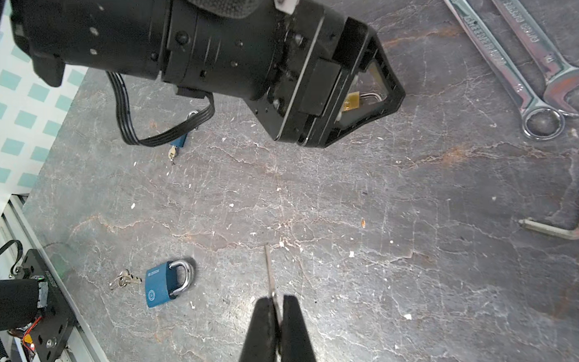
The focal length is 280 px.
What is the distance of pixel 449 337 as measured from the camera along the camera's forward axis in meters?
0.19

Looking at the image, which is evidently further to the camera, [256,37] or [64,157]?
[64,157]

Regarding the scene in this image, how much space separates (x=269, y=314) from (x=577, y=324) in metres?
0.19

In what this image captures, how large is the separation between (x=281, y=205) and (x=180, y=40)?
17.5 cm

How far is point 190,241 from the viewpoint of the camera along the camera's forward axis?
312mm

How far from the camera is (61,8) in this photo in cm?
9.2

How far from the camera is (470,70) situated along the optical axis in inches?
8.41

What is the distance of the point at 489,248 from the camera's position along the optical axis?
0.620 ft

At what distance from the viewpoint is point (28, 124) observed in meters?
0.57

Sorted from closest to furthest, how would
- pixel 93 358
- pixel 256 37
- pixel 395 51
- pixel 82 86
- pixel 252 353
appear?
pixel 252 353, pixel 256 37, pixel 395 51, pixel 93 358, pixel 82 86

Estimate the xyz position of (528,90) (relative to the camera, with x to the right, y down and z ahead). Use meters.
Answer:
(0.159, -0.057, 0.188)

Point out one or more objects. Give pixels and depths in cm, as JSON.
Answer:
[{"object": "key", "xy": [269, 267], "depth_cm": 25.0}]

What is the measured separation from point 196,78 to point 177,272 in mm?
242

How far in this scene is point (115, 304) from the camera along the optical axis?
347 millimetres

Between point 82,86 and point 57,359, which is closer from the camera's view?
point 57,359

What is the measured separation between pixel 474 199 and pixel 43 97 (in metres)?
0.78

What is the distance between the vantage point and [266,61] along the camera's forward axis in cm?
13.9

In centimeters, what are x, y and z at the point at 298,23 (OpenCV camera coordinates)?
(0.4, -7.3, 13.0)
